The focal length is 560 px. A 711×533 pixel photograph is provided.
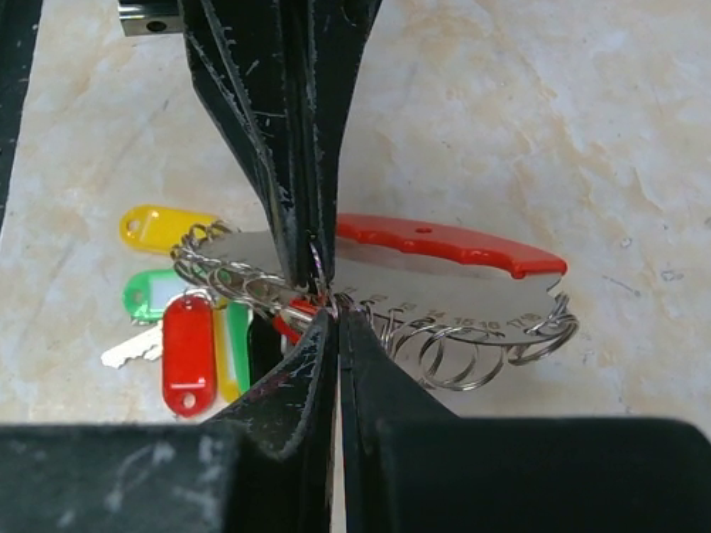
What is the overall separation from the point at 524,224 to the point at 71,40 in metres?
0.25

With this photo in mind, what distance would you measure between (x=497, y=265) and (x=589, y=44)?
0.585 feet

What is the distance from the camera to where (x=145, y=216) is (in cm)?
25.3

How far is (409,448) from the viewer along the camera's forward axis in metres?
0.04

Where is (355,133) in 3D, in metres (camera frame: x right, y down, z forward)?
(0.000, -0.066, 0.274)

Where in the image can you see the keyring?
(233, 274)

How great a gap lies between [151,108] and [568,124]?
21.1 cm

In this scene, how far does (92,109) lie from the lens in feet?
0.90

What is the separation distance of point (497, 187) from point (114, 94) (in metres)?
0.20

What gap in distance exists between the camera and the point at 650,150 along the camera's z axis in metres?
0.28

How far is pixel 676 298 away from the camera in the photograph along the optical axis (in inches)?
10.04

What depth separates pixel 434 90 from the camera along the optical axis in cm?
28.4

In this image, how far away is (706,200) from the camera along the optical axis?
0.891ft

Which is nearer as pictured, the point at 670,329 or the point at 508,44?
the point at 670,329

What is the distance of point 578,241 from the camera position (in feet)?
0.86

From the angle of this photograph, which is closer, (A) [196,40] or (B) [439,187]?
(A) [196,40]

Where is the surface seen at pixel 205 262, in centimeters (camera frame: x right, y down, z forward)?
(-5.2, -0.1, 19.1)
